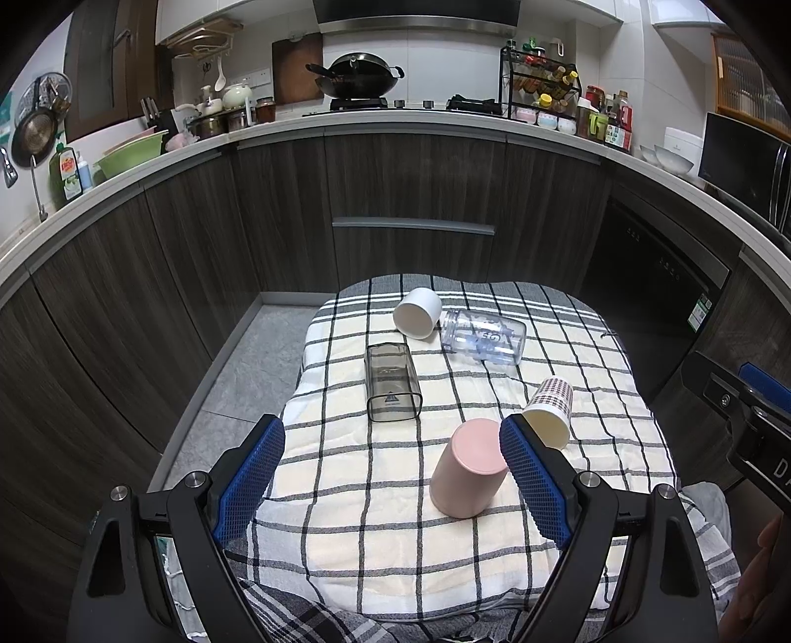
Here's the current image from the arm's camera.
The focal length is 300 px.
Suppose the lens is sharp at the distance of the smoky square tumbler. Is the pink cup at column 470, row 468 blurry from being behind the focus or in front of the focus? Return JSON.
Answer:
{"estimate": "in front of the focus"}
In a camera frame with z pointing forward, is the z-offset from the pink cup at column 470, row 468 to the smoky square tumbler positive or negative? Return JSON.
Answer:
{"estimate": "positive"}
